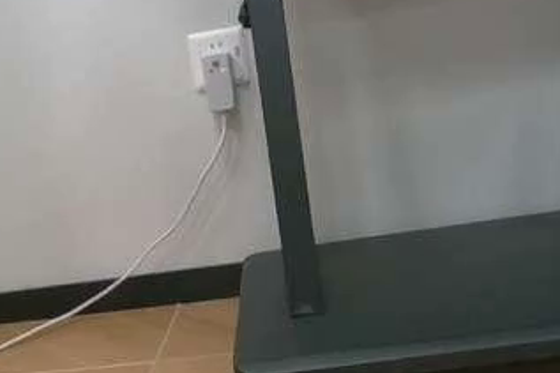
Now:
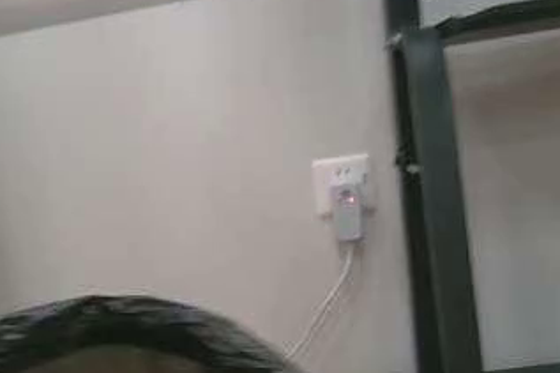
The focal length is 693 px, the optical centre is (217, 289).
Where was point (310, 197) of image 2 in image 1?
[183, 71]
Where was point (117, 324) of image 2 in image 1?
moved
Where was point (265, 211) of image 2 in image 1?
[142, 87]
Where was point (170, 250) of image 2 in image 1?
[55, 128]
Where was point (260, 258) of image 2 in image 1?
[140, 135]
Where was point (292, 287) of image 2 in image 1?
[172, 162]
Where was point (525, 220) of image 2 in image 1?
[388, 90]
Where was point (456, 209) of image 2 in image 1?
[275, 53]
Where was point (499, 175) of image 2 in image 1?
[361, 46]
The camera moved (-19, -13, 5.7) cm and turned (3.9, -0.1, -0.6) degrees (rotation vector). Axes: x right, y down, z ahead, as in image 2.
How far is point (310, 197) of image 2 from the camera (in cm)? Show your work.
In image 1: (183, 71)
Lens distortion: small
With the camera's turn undone = (183, 71) rotated by (-3.9, 0.1, 0.6) degrees = (187, 122)
Parallax in x = 187 - 310 = -123 px
Pixels from centre = 187 - 217 = -30 px
Depth = (focal length * move right - pixels from centre * move ahead) / parallax = (693 * (-19) - (-30) * 5.7) / (-123) = (-13167 - (-171)) / (-123) = -12996 / (-123) = 105.7 cm
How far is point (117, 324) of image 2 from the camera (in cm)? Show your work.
In image 1: it moved, so can't triangulate
Estimated depth ~ 33.9 cm
